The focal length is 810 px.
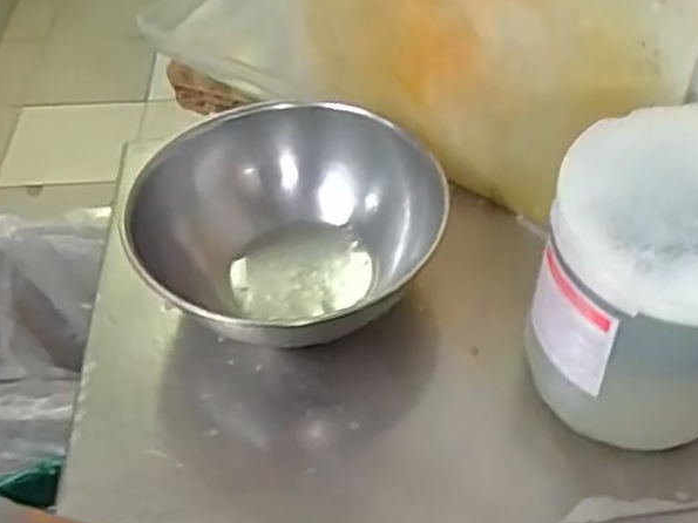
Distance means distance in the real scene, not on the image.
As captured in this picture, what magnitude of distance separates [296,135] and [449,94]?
0.419 ft

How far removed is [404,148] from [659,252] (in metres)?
0.241

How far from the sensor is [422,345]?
0.601 m

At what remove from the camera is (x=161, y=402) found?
0.580 m

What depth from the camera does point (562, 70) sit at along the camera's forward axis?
54.3cm

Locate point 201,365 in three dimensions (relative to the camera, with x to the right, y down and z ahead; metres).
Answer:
(-0.101, 0.072, 0.586)

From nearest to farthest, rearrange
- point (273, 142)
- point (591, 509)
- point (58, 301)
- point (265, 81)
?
point (591, 509) < point (273, 142) < point (265, 81) < point (58, 301)

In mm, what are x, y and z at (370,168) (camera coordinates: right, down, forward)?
(17, -71, 614)

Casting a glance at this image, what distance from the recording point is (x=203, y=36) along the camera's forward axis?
974 millimetres

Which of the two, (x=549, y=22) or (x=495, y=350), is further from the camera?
(x=495, y=350)

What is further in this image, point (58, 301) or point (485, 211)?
point (58, 301)

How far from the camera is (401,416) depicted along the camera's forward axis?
0.612m

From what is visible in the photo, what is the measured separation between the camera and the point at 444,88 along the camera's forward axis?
642mm

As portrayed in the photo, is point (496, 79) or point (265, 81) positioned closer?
point (496, 79)

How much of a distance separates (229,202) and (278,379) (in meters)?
0.148

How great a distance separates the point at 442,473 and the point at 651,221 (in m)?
0.283

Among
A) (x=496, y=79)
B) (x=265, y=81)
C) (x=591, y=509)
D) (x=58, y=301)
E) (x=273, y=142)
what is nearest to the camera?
(x=591, y=509)

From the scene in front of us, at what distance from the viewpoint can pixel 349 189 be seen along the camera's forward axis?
0.631 metres

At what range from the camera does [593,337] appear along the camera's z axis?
0.438 metres

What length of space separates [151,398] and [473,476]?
23.6 cm

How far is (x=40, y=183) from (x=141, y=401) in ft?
5.478

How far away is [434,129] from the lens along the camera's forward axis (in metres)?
0.682

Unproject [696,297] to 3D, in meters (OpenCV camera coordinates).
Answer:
(0.174, 0.018, 0.387)
